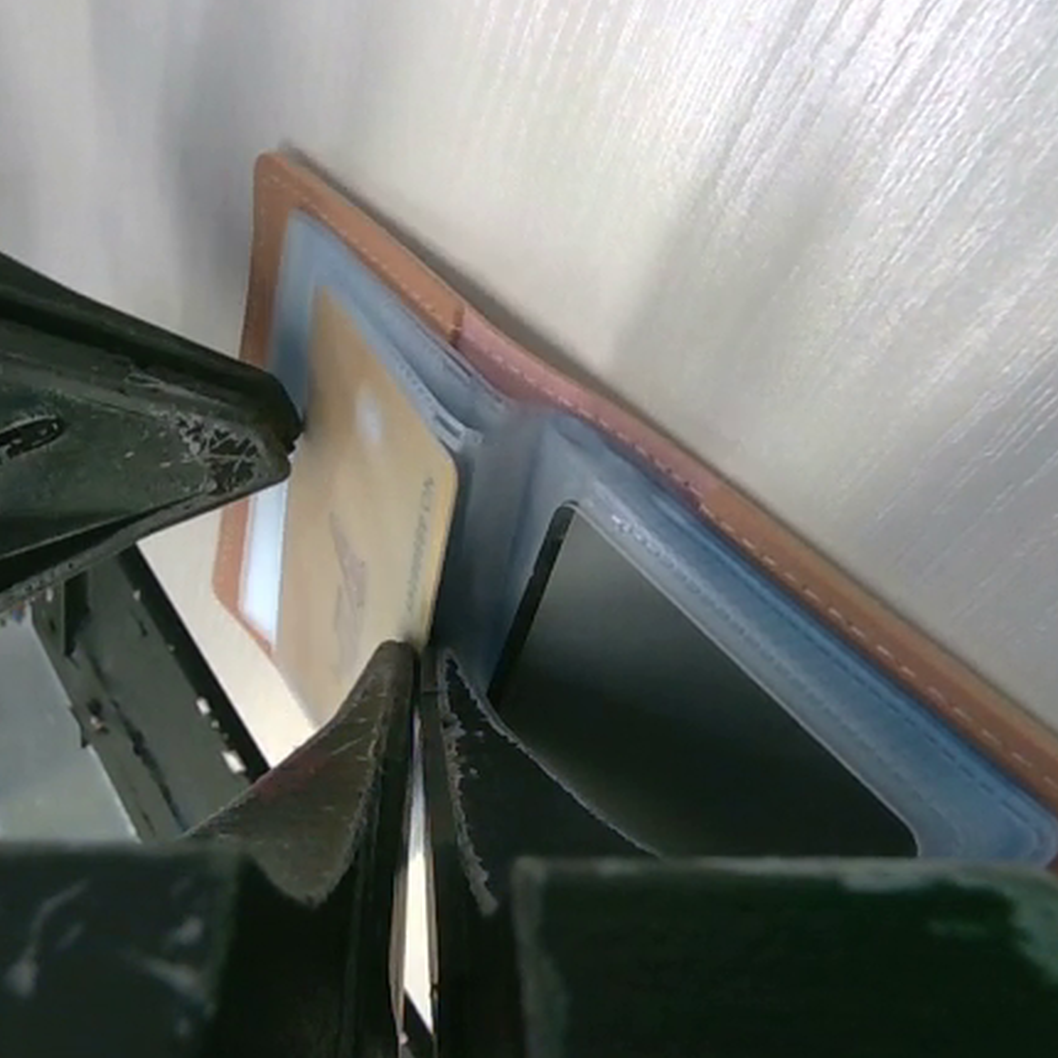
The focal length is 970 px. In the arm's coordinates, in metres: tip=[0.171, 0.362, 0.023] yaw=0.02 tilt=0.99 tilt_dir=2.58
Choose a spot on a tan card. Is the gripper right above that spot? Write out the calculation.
Tan card: pixel (360, 498)
Where the gripper would land: (479, 637)
Error right in the image ≈ -0.017 m
Error up in the image ≈ 0.021 m
Image right, in the arm's axes = (cos(yaw), sin(yaw)) = (cos(0.02), sin(0.02)) = (1.000, 0.020)
Image up, in the arm's axes = (-sin(yaw), cos(yaw)) = (-0.020, 1.000)
Move = error right × image right + error up × image up = -0.017 × (1.000, 0.020) + 0.021 × (-0.020, 1.000) = (-0.017, 0.021) m
Target = tip + move = (0.171, 0.362) + (-0.017, 0.021) = (0.154, 0.383) m
Distance to move = √((-0.017)² + 0.021²) = 0.027 m
Lined up (within 0.02 m)? 0.027 ≥ 0.02, so no
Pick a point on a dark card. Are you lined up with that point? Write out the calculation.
Dark card: pixel (692, 729)
Where the gripper would land: (479, 637)
Error right in the image ≈ 0.047 m
Error up in the image ≈ 0.010 m (measured in the arm's xy plane; from this camera angle, the point appears below the landing spot)
Image right, in the arm's axes = (cos(yaw), sin(yaw)) = (cos(0.02), sin(0.02)) = (1.000, 0.020)
Image up, in the arm's axes = (-sin(yaw), cos(yaw)) = (-0.020, 1.000)
Move = error right × image right + error up × image up = 0.047 × (1.000, 0.020) + 0.010 × (-0.020, 1.000) = (0.047, 0.011) m
Target = tip + move = (0.171, 0.362) + (0.047, 0.011) = (0.218, 0.373) m
Distance to move = √(0.047² + 0.011²) = 0.048 m
Lined up (within 0.02 m)? 0.048 ≥ 0.02, so no
